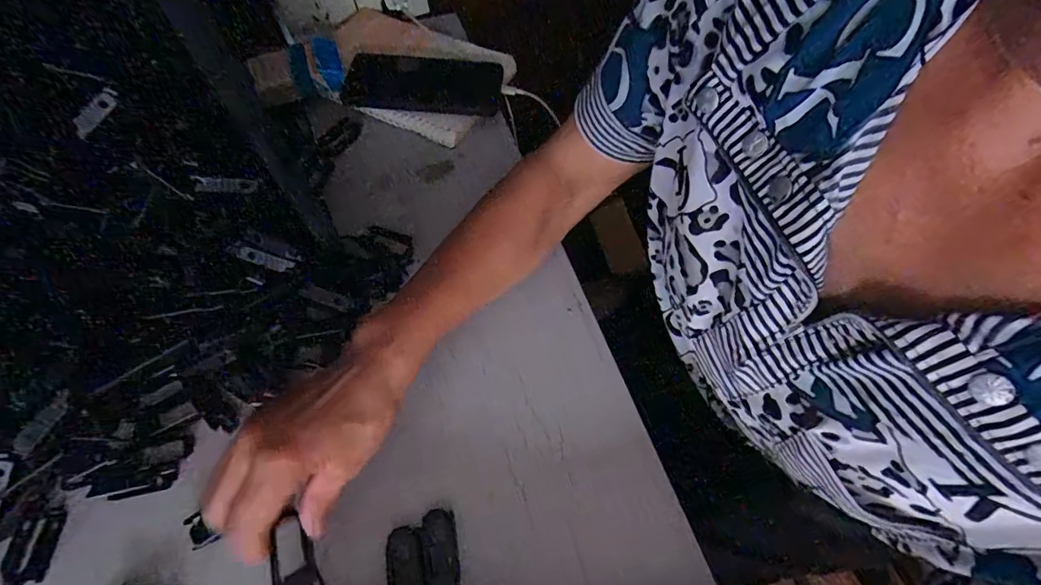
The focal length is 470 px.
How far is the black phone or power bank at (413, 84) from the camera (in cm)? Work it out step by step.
Endpoints: (344, 78), (501, 90)
Actual span ≈ 16.7 cm
Span in the image = √((501 − 344)² + (90 − 78)²) = 157 px
Distance = focal length × actual span ÷ span in the image = 470 × 16.7 ÷ 157 = 50.0 cm
